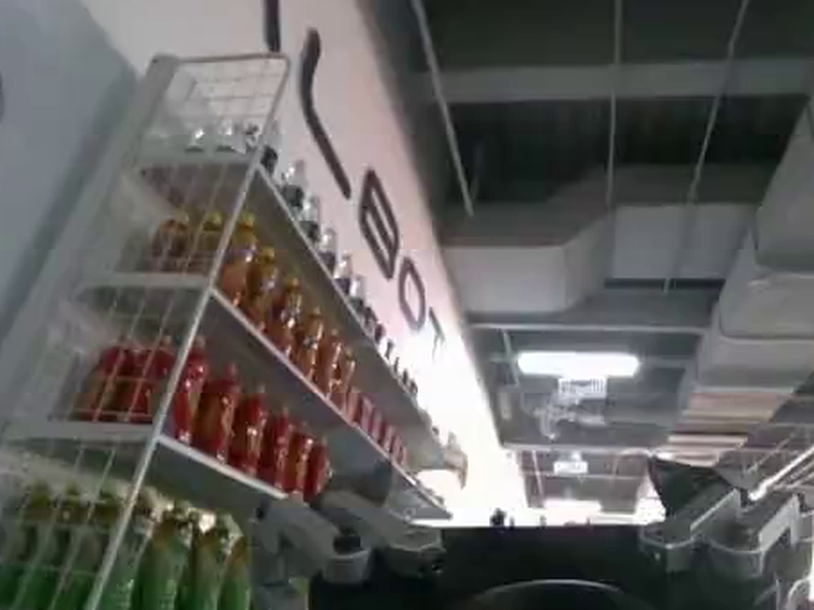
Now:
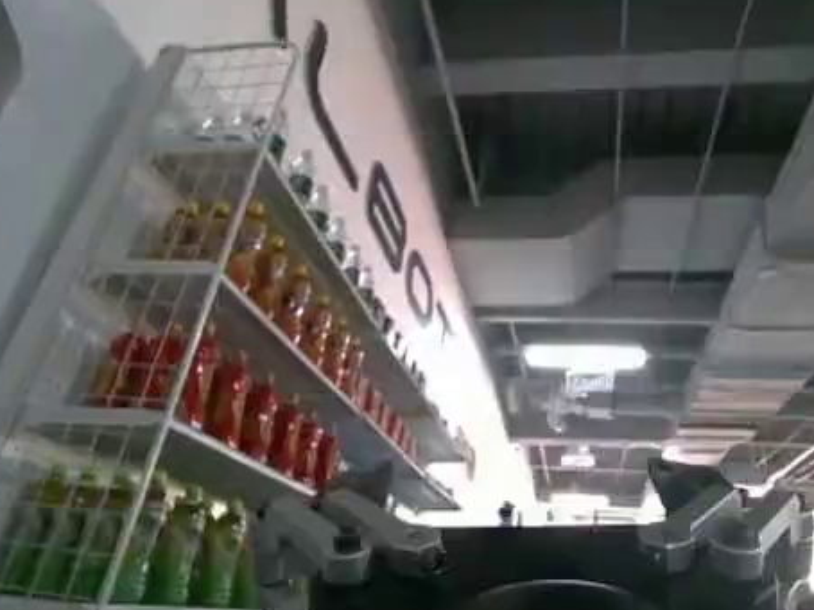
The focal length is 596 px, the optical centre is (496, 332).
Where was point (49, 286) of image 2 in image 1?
[36, 298]
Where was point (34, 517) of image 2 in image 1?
[18, 534]
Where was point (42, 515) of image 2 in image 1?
[26, 532]
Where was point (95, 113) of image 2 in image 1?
[85, 124]
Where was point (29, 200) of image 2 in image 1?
[16, 211]
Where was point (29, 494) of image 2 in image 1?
[13, 510]
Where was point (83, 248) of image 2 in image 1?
[71, 260]
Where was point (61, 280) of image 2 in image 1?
[49, 293]
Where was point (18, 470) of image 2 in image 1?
[2, 486]
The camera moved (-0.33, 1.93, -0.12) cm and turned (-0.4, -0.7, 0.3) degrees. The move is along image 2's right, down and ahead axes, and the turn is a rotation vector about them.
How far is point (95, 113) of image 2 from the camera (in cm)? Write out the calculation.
Same point in image 1: (85, 124)
Lens distortion: small
With the camera's turn undone = (85, 124) rotated by (0.4, 0.7, -0.3) degrees = (94, 123)
Parallax in y = 123 − 113 = 10 px
Pixels from centre = 123 − 332 = -209 px
Depth = (focal length × move down − pixels from centre × move ahead) / parallax = (596 × 1.93 − (-209) × (-0.12)) / 10 = (1150.28 − 25.08) / 10 = 1125.2 / 10 = 112.5 cm
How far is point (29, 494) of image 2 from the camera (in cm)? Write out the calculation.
Same point in image 1: (13, 510)
Lens distortion: small
With the camera's turn undone = (13, 510) rotated by (0.4, 0.7, -0.3) degrees = (27, 506)
Parallax in y = 506 − 494 = 12 px
Pixels from centre = 506 − 332 = 174 px
Depth = (focal length × move down − pixels from centre × move ahead) / parallax = (596 × 1.93 − 174 × (-0.12)) / 12 = (1150.28 − (-20.88)) / 12 = 1171.16 / 12 = 97.6 cm
